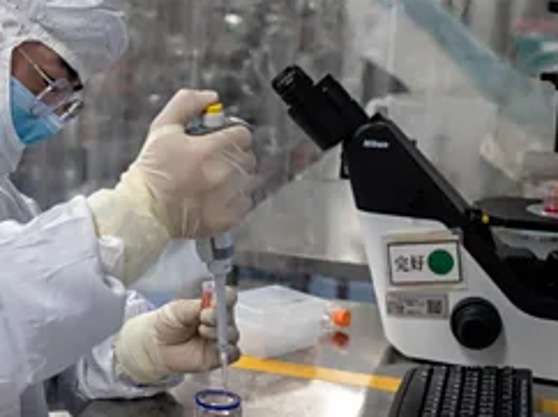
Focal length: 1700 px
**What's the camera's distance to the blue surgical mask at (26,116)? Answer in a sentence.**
From the viewpoint of this photo, the blue surgical mask at (26,116) is 185 cm away.

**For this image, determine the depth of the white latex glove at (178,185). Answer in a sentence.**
By my estimate, the white latex glove at (178,185) is 173 cm from the camera.

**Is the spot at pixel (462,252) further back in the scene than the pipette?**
Yes

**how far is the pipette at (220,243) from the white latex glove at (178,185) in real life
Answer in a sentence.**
Measured in 3D, the distance from the white latex glove at (178,185) to the pipette at (220,243) is 12 cm.

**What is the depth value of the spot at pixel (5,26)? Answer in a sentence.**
From the lens, the spot at pixel (5,26) is about 182 cm away.

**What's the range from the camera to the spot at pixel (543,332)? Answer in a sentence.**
Seen from the camera, the spot at pixel (543,332) lies at a depth of 212 cm.

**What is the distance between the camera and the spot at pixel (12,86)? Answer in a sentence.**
Measured from the camera, the spot at pixel (12,86) is 184 cm away.

